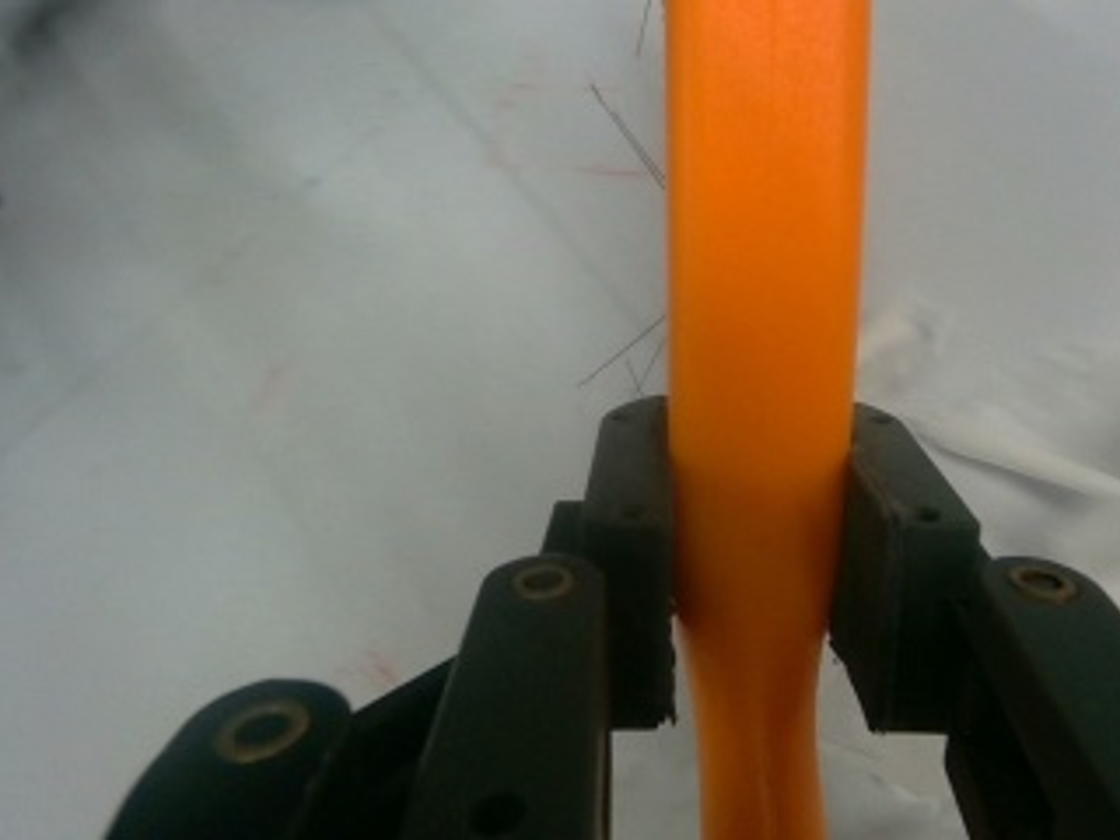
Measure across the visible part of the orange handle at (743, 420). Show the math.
Real size ≈ 2.1 cm
Endpoints: (670, 420), (848, 420)
Apparent size = 848 − 670 = 178 px
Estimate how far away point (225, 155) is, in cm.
21.0
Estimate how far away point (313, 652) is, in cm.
17.2
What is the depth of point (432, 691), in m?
0.069
